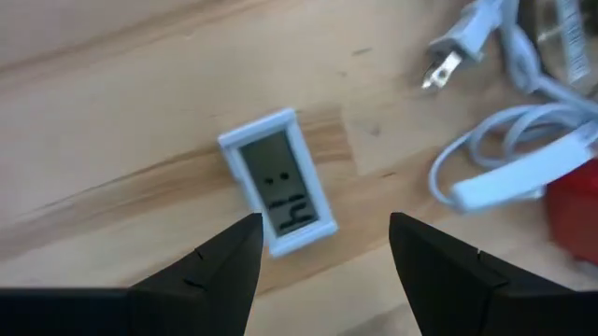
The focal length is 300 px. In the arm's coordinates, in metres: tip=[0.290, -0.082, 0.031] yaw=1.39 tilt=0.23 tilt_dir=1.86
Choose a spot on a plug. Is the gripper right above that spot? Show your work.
Plug: pixel (455, 49)
Spot straight below the gripper: (308, 193)
Gap right in the image ≈ 0.066 m
Gap up in the image ≈ 0.065 m
Image right, in the arm's axes = (cos(yaw), sin(yaw)) = (cos(1.39), sin(1.39)) = (0.180, 0.984)
Image up, in the arm's axes = (-sin(yaw), cos(yaw)) = (-0.984, 0.180)
Move = gap right × image right + gap up × image up = 0.066 × (0.180, 0.984) + 0.065 × (-0.984, 0.180) = (-0.052, 0.077) m
Goal = tip + move = (0.290, -0.082) + (-0.052, 0.077) = (0.238, -0.005) m
Distance to move = √((-0.052)² + 0.077²) = 0.093 m
Lined up (within 0.02 m)? 0.093 ≥ 0.02, so no
